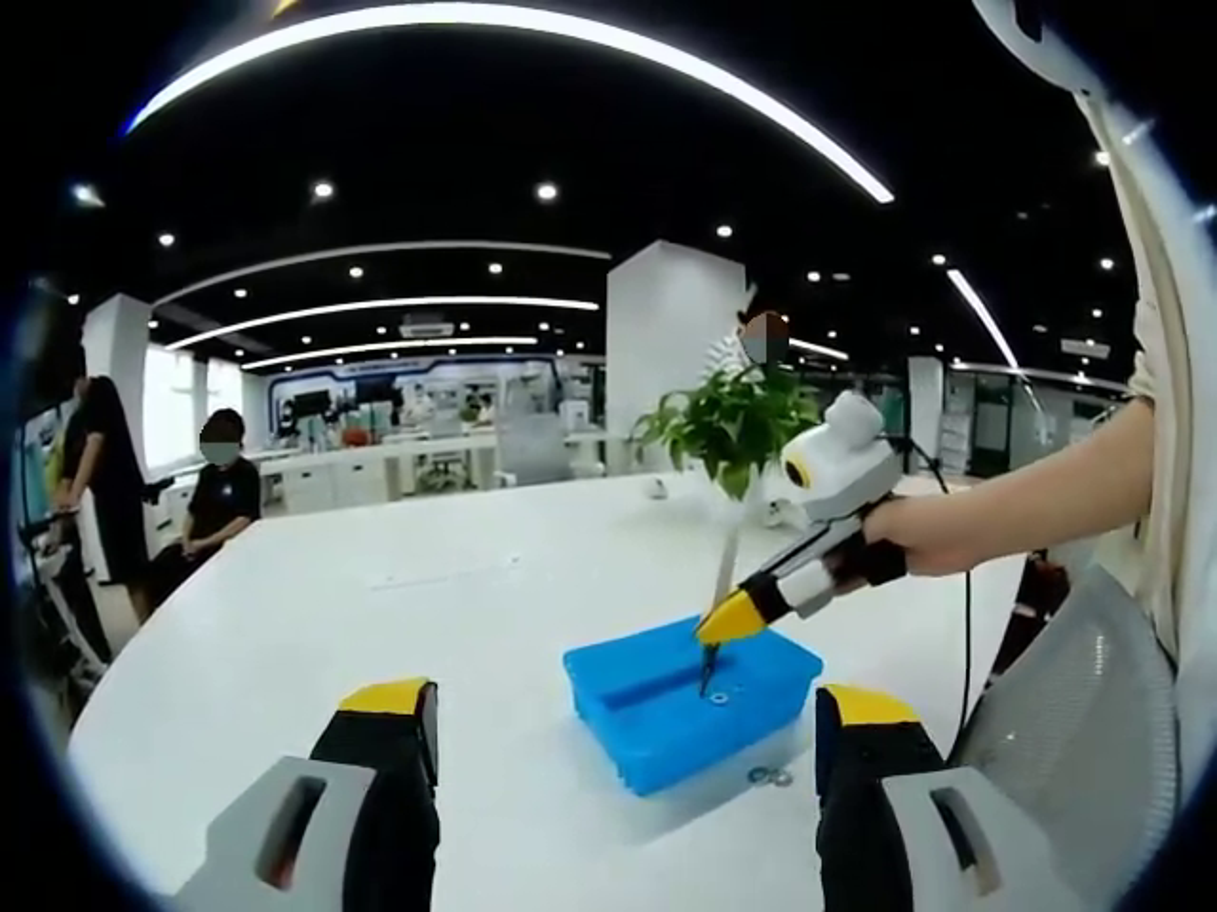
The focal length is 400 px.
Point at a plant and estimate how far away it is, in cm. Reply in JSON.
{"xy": [733, 422], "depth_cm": 69.5}
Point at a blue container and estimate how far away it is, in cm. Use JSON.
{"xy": [636, 683], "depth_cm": 31.1}
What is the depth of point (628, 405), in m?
3.559
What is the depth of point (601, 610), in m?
0.460
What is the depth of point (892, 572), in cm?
24.3
